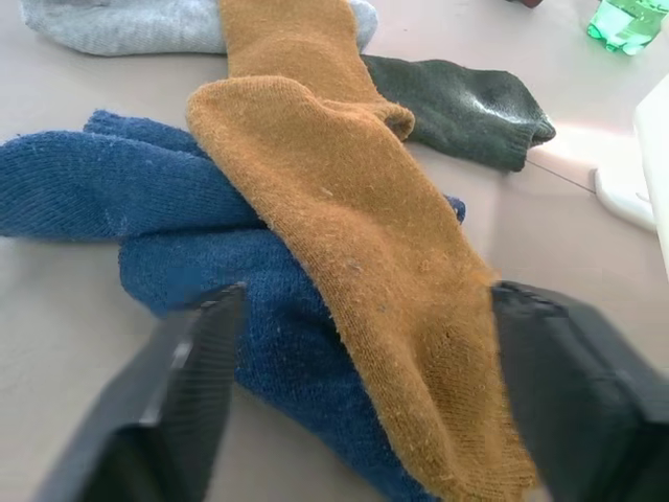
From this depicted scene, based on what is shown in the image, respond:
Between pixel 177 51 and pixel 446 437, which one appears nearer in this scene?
pixel 446 437

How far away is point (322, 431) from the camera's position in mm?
111

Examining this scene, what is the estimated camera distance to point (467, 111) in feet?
0.83

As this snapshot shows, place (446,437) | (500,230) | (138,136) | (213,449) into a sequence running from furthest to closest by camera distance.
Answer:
(500,230) > (138,136) > (446,437) > (213,449)

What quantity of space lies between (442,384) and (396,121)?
0.417 feet

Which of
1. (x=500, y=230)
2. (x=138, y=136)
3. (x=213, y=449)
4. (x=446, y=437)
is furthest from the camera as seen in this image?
(x=500, y=230)

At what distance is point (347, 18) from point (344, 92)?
63 millimetres

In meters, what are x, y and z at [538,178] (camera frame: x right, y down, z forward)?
(0.129, -0.044, 0.252)

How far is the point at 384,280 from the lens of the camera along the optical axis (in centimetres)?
12.5

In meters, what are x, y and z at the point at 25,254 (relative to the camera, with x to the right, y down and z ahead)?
(-0.105, 0.002, 0.142)

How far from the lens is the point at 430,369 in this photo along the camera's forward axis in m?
0.12

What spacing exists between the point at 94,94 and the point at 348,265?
16.1 centimetres

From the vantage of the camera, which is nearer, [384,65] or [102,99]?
[102,99]

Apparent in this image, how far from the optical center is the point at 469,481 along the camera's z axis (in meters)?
0.11

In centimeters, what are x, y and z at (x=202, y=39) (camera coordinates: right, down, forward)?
(-6.8, -11.3, 22.0)

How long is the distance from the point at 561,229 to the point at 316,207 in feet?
0.53

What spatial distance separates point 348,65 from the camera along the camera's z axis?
0.735 feet

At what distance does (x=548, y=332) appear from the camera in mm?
73

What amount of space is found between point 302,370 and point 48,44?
0.709ft

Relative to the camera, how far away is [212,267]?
128mm

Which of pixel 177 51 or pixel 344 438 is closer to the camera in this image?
pixel 344 438

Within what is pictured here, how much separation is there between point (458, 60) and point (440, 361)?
272mm

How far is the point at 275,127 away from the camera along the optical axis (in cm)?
15.6
